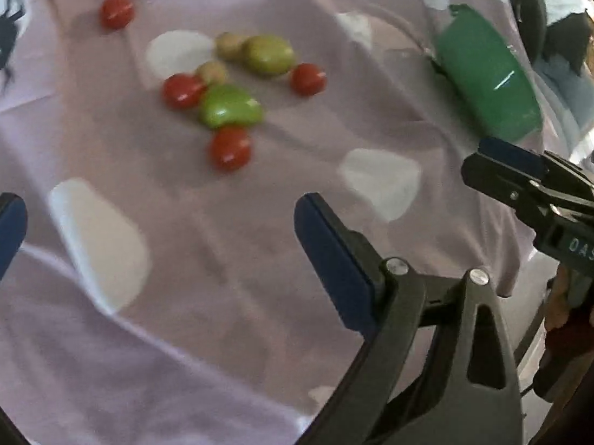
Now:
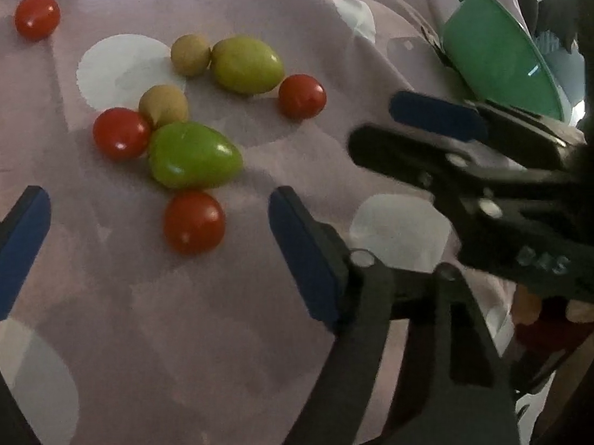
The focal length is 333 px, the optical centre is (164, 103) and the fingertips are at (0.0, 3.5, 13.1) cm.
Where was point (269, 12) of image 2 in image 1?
[288, 21]
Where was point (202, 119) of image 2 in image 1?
[238, 86]
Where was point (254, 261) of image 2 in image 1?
[271, 180]
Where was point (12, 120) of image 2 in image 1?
[101, 80]
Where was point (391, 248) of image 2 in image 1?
[368, 181]
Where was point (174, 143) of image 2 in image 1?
[219, 97]
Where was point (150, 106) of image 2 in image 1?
[203, 73]
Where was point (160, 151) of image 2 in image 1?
[210, 99]
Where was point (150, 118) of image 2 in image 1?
[203, 80]
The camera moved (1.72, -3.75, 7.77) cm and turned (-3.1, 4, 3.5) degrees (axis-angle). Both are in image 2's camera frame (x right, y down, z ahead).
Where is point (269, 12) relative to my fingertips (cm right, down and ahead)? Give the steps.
In image 1: (288, 21)
Lens distortion: too large to triangulate
Depth ≈ 25.1 cm
Right of the camera ≈ 8.5 cm
Down from the camera ≈ -7.3 cm
Offset = (right, down, depth) - fingertips = (8.5, -7.3, 25.1) - (0.0, 3.5, 13.1) = (8.5, -10.8, 12.0) cm
Is that point where the fingertips would close? no
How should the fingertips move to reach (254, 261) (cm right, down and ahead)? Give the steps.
In image 1: (271, 180)
Lens distortion: too large to triangulate
Depth ≈ 13.6 cm
Right of the camera ≈ 4.1 cm
Down from the camera ≈ 7.2 cm
Offset = (right, down, depth) - fingertips = (4.1, 7.2, 13.6) - (0.0, 3.5, 13.1) = (4.1, 3.7, 0.5) cm
Is that point where the fingertips would close? no
